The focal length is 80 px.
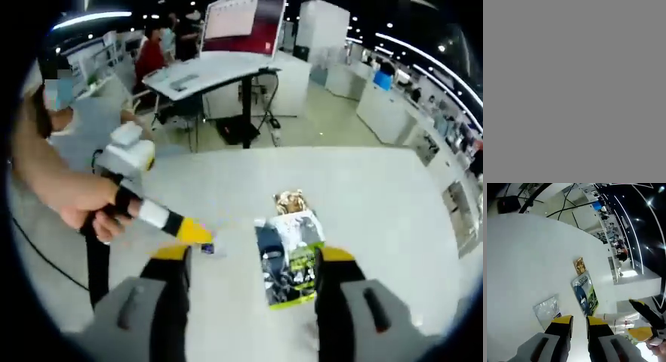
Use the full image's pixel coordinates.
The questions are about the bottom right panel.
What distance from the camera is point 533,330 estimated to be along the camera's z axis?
0.270 feet

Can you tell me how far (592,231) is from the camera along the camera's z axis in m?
2.902

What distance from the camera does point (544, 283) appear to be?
0.131 m

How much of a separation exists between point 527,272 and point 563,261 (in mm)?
96

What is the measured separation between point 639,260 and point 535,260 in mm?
5466

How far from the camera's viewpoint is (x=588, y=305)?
9.56 inches

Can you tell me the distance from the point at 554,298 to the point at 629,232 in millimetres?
5827

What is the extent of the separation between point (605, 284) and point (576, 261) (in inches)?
13.24

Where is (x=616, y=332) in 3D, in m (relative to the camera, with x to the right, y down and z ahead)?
(0.165, 0.243, 0.222)

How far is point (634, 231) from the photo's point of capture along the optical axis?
334.0cm

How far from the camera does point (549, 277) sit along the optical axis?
143mm

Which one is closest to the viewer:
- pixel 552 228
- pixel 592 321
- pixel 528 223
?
pixel 592 321

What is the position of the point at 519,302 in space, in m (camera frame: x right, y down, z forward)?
(-0.081, 0.039, 0.083)

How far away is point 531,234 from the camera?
0.396 ft

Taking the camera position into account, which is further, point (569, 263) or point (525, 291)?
point (569, 263)

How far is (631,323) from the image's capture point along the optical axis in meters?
0.226

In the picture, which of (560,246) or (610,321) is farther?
(610,321)
